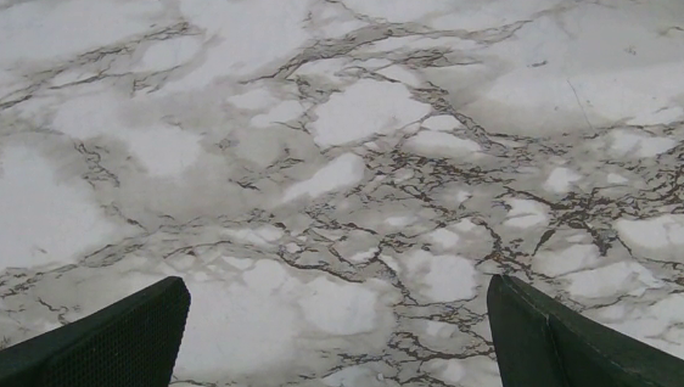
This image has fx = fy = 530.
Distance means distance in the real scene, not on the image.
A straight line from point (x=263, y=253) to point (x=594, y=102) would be 17.0 centimeters long.
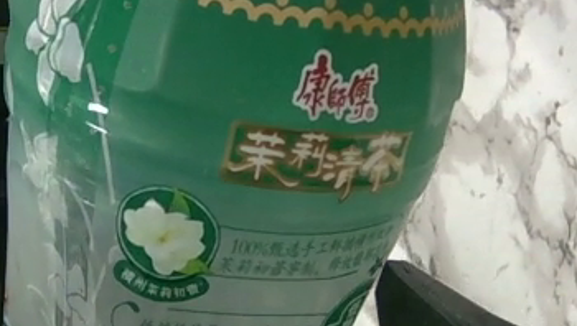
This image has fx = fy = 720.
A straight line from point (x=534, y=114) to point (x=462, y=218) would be 7.6 centimeters long.
